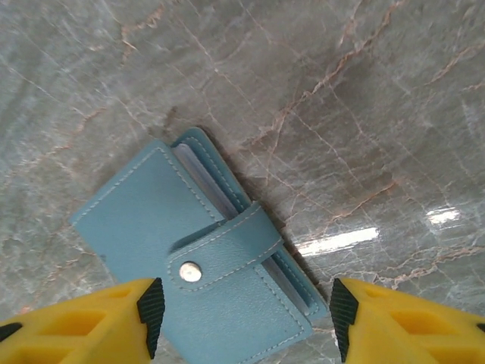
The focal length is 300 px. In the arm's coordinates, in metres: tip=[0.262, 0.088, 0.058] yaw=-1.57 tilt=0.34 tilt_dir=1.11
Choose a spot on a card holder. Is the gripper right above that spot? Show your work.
Card holder: pixel (150, 221)
Where the gripper would land: (267, 247)
Error right in the image ≈ -0.051 m
Error up in the image ≈ 0.006 m
Image right, in the arm's axes = (cos(yaw), sin(yaw)) = (cos(-1.57), sin(-1.57)) = (0.001, -1.000)
Image up, in the arm's axes = (-sin(yaw), cos(yaw)) = (1.000, 0.001)
Move = error right × image right + error up × image up = -0.051 × (0.001, -1.000) + 0.006 × (1.000, 0.001) = (0.006, 0.051) m
New position = tip + move = (0.262, 0.088) + (0.006, 0.051) = (0.268, 0.139) m
Length of the move = √(0.006² + 0.051²) = 0.051 m
Lined up (within 0.02 m)? 0.051 ≥ 0.02, so no
